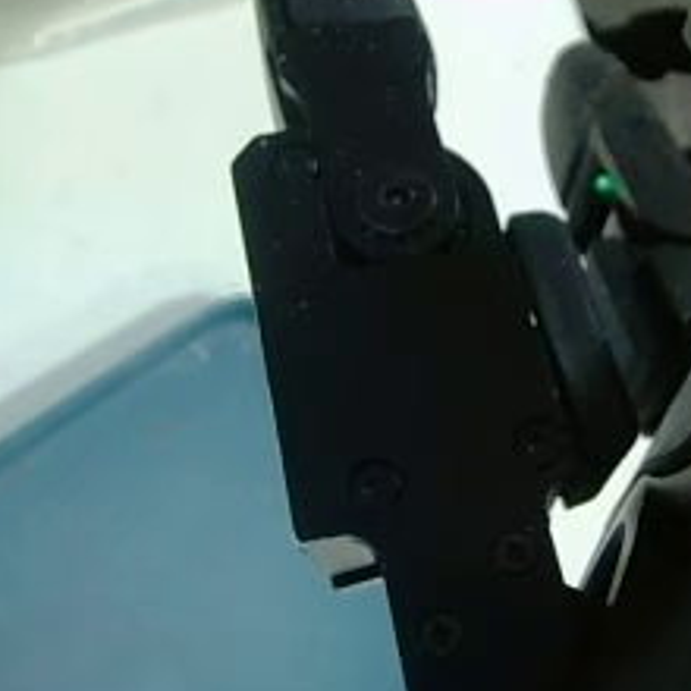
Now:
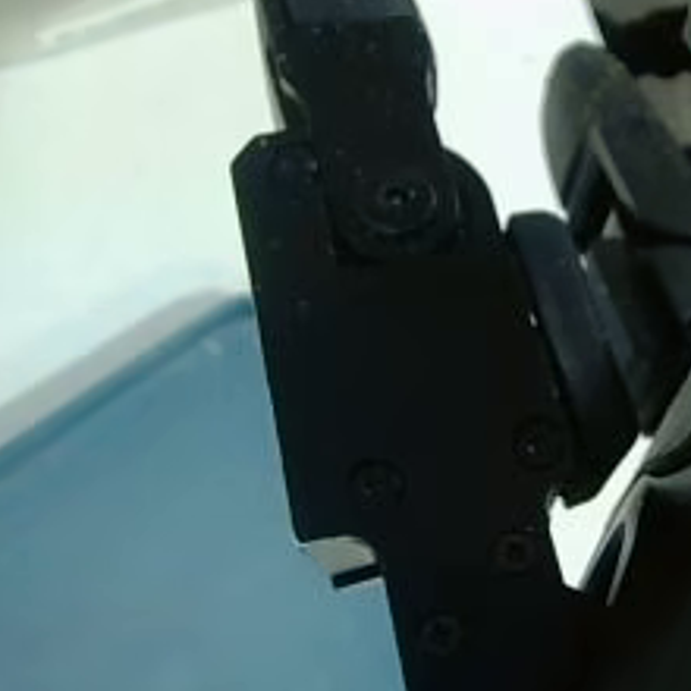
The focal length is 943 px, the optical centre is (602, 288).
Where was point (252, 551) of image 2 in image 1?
[238, 555]
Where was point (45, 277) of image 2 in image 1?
[33, 278]
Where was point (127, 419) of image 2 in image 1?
[113, 421]
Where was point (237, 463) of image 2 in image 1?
[223, 467]
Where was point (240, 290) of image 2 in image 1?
[233, 292]
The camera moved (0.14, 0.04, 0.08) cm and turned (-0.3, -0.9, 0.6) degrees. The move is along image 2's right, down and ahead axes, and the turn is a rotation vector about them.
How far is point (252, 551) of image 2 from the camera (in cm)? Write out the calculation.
Match in image 1: (238, 555)
Lens distortion: small
Without the rotation = (238, 555) rotated by (0.3, 0.9, -0.6) degrees = (258, 552)
Parallax in x = 258 − 252 = 6 px, too small to triangulate
Estimated depth ≈ 27.8 cm
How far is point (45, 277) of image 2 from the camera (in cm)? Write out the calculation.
Match in image 1: (33, 278)
Lens distortion: small
Without the rotation = (33, 278) rotated by (0.3, 0.9, -0.6) degrees = (53, 279)
Parallax in x = 53 − 45 = 8 px, too small to triangulate
Estimated depth ≈ 24.4 cm
